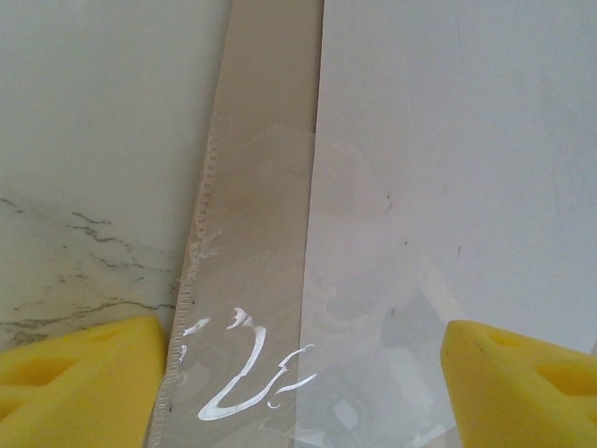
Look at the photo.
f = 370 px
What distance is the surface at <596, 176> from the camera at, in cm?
18.1 centimetres.
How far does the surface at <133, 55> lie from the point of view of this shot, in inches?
2.8 inches.
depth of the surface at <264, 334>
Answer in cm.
10.7 centimetres.
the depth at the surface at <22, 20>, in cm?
6.1 centimetres.
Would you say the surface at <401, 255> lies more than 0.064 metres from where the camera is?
Yep.
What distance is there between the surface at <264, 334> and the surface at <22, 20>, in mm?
87 millimetres.
